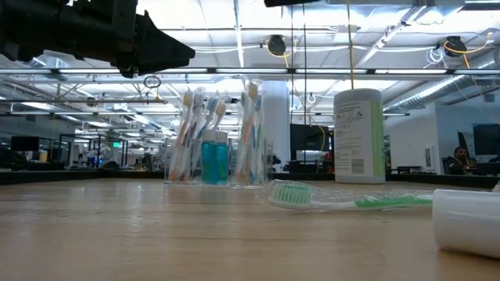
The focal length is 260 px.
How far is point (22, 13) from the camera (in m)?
0.275
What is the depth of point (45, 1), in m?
0.288
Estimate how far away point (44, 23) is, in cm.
28.3
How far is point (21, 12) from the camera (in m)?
0.274
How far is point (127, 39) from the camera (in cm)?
25.6
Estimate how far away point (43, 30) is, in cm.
28.5
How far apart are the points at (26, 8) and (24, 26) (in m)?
0.020
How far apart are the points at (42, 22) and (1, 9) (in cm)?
3.6
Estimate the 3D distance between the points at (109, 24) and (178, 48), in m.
0.097
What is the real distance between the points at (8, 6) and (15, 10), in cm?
0.7
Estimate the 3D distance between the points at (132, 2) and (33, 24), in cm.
12.3
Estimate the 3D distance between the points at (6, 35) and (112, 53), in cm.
10.3
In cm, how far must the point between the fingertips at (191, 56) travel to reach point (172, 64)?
3.4
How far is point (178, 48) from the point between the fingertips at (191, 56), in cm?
3.7
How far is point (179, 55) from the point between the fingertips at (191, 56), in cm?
3.7
